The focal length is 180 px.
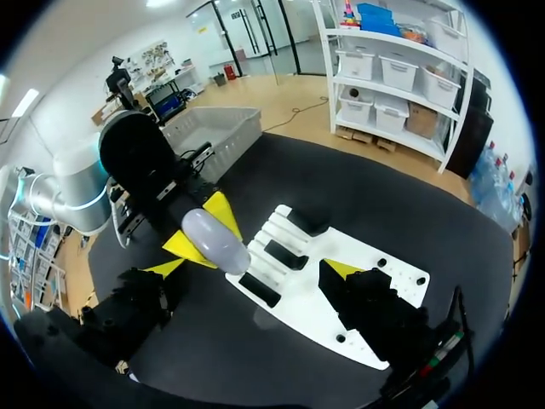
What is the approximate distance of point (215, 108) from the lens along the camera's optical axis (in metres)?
0.52

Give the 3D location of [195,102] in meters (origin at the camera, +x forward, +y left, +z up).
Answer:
(3.242, 1.393, 2.029)

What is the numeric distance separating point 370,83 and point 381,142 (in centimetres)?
54.2

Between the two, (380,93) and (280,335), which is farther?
(380,93)

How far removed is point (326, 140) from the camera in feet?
5.06

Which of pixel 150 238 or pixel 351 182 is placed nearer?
pixel 351 182

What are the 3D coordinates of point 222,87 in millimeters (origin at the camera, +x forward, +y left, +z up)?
(3384, 857, 2467)

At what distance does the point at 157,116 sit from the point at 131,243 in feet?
11.12

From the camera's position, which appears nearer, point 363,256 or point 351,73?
point 363,256

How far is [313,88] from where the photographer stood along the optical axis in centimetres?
231.9

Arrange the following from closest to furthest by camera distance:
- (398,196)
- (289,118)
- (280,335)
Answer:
(280,335)
(398,196)
(289,118)

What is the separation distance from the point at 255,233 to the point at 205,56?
5042mm

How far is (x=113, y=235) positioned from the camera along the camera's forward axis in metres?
0.40

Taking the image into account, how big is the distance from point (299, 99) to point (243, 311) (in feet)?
8.28

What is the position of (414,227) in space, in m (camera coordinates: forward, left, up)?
(0.222, -0.260, -0.048)

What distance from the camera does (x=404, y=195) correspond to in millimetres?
260

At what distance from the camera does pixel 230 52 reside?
3105mm

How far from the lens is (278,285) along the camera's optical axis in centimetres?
23.7

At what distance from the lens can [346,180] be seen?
1.044ft

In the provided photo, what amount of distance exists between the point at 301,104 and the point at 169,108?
2662 mm

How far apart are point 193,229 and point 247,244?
201 mm

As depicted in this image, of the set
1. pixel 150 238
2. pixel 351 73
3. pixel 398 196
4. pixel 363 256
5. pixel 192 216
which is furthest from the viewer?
pixel 351 73

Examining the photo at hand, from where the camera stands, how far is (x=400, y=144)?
126.8 cm
